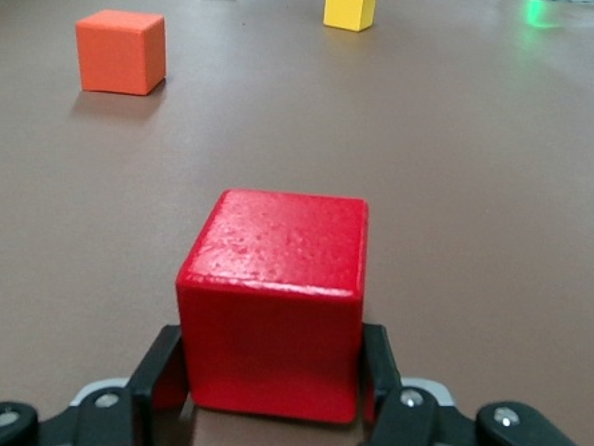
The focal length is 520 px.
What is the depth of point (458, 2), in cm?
93.1
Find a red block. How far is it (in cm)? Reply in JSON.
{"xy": [271, 277], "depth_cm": 13.5}
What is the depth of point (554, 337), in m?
0.195
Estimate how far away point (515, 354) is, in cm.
18.5
